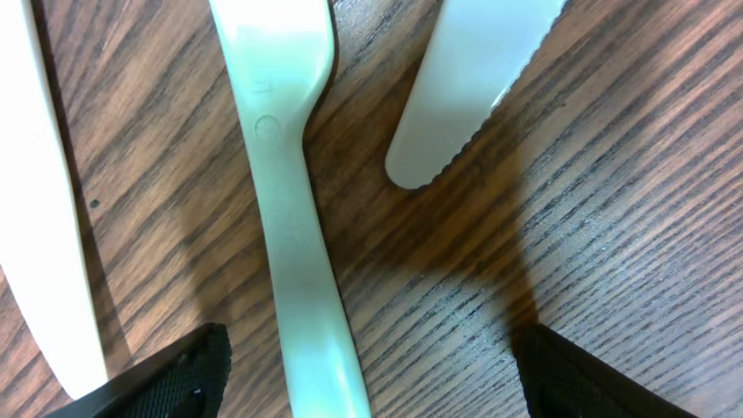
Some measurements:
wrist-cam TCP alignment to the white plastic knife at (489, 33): right 2.3 cm, up 7.2 cm
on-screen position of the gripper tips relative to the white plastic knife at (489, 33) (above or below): below
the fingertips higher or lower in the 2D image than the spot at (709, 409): higher
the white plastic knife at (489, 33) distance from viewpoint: 6.9 cm
